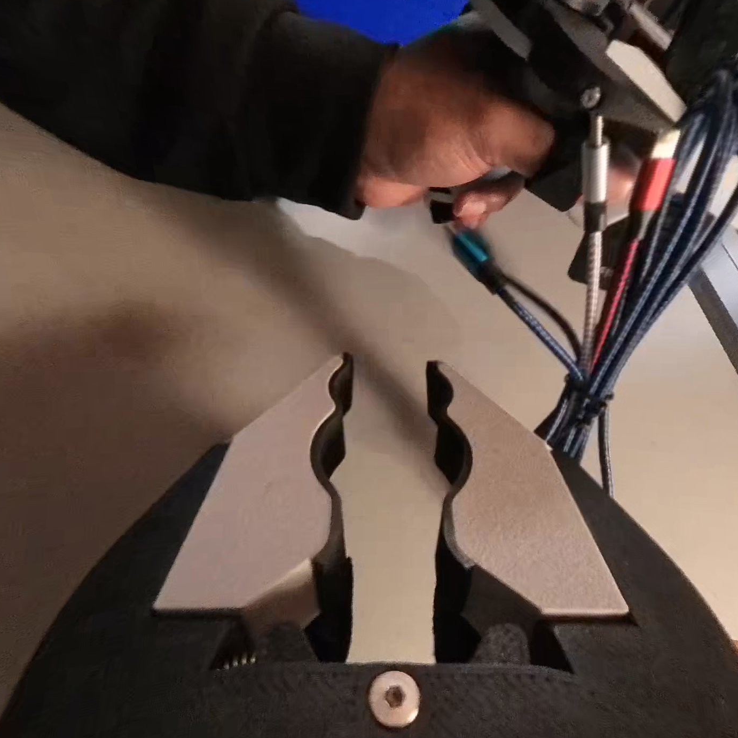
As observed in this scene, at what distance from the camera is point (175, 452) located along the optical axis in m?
0.170

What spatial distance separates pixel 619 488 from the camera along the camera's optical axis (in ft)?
0.793

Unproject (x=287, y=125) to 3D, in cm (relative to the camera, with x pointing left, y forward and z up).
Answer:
(3.8, 21.9, 11.4)

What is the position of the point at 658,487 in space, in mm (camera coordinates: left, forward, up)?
(-182, 254, -76)

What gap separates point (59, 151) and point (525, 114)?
222 millimetres

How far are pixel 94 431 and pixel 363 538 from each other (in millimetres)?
111

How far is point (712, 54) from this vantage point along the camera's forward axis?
0.528 ft

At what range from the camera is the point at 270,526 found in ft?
0.248

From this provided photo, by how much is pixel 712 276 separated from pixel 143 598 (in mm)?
581

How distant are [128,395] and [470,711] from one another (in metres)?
0.170

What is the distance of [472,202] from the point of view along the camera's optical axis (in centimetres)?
22.9

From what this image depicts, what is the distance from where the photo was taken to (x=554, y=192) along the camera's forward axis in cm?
19.4

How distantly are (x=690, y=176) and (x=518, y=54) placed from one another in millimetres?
78

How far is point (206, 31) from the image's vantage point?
20.7 cm

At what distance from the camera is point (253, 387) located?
0.197m

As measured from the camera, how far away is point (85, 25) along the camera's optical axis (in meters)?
0.207

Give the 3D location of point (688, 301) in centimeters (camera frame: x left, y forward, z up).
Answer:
(-30.9, 40.4, 6.2)

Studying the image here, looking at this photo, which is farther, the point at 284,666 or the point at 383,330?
the point at 383,330
